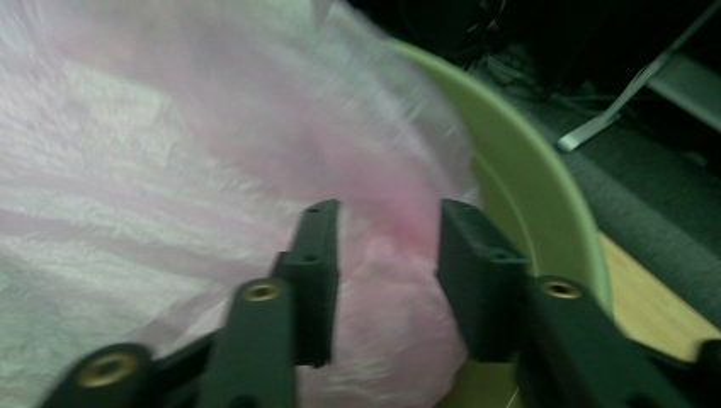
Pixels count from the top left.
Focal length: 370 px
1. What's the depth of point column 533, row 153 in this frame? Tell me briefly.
17.9 cm, roughly.
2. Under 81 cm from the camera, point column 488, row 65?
no
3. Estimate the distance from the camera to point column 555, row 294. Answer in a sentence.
I'd estimate 6.6 cm.
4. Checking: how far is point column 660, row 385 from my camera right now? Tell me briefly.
Roughly 4.4 cm from the viewpoint.
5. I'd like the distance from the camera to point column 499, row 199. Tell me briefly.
Depth: 20.0 cm.
